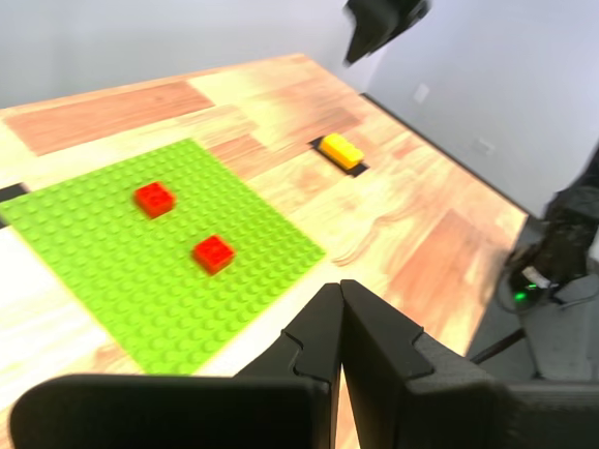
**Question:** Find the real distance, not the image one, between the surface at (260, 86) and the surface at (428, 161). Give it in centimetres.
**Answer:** 35.4 cm.

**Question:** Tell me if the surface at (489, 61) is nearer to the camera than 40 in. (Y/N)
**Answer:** N.

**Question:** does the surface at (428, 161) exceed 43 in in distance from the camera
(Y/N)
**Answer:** N.

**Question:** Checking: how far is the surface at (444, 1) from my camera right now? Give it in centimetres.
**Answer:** 239.2 cm.

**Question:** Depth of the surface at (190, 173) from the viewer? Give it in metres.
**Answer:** 0.523 m.

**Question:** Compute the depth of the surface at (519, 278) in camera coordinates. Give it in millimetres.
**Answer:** 584 mm.

